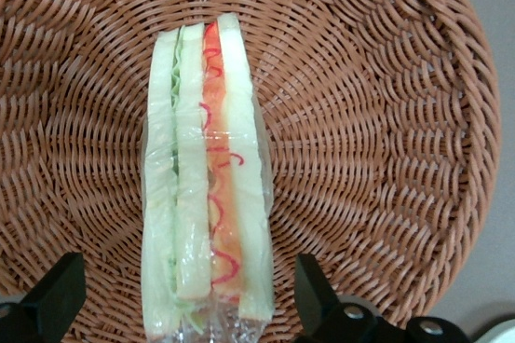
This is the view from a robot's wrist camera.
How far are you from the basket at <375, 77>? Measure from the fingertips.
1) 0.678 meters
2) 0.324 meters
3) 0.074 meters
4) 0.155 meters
4
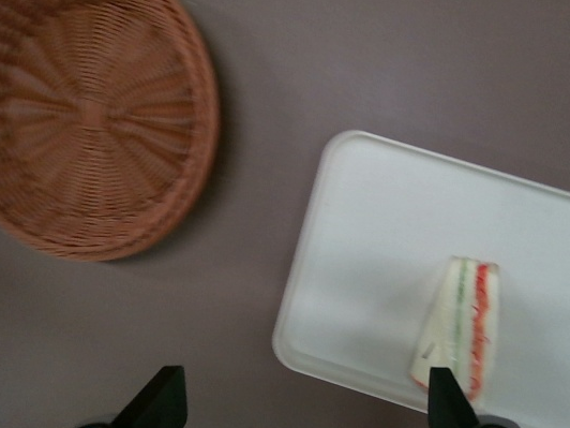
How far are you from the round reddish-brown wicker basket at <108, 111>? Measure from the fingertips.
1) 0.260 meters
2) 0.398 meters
2
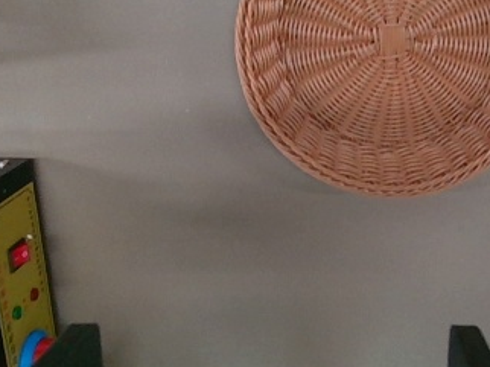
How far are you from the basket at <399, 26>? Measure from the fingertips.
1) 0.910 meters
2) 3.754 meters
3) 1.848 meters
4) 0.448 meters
4
